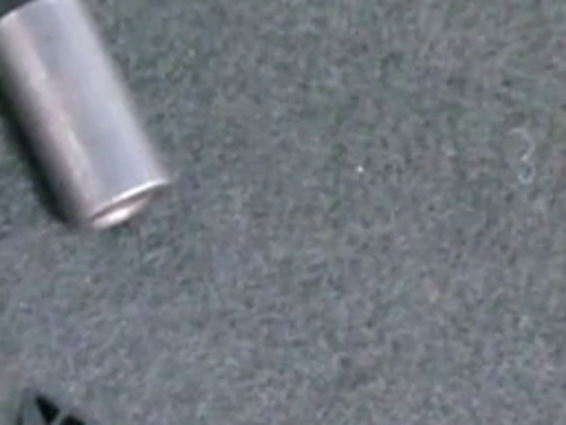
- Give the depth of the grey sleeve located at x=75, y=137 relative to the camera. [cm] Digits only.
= 14.1
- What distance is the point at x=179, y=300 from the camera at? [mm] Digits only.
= 154
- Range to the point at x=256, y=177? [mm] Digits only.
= 163
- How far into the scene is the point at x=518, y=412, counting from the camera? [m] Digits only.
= 0.167
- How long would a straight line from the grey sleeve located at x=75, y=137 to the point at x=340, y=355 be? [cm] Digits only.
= 5.4
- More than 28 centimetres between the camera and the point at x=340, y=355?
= Nope.
